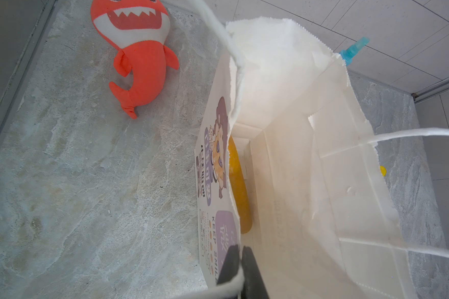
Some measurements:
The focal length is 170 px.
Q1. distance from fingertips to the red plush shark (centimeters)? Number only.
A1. 37.5

